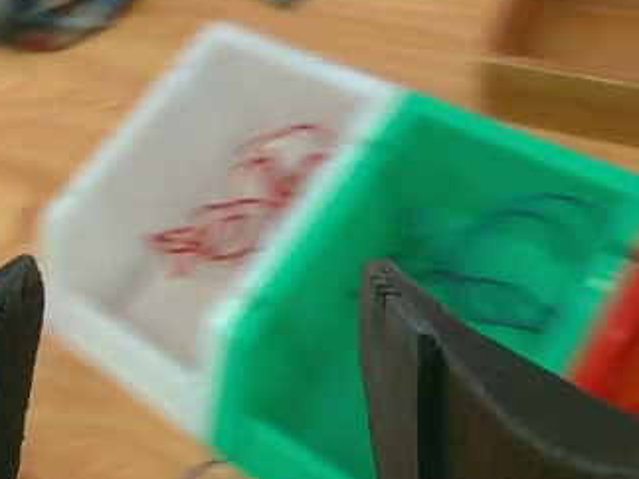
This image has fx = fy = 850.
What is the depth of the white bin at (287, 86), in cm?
42.5
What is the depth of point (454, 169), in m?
0.41
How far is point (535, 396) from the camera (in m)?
0.09
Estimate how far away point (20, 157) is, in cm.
55.9
